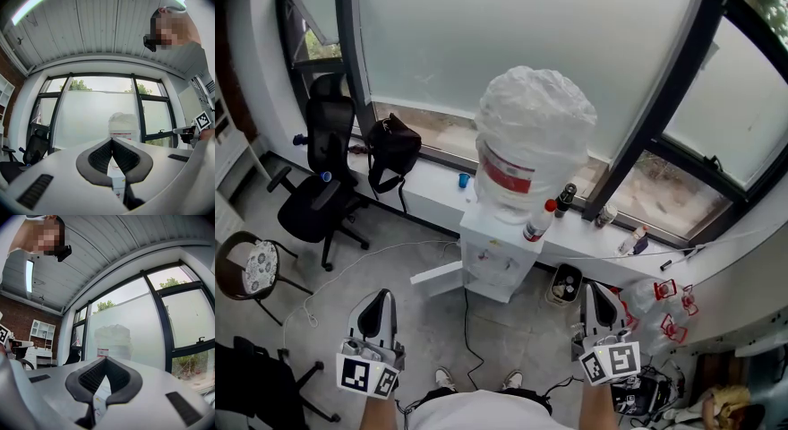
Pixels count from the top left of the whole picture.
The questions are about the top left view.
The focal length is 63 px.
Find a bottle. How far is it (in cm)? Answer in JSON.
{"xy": [123, 123], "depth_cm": 47.2}
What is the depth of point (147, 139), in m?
0.97
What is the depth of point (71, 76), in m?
1.49
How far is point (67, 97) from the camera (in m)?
1.28
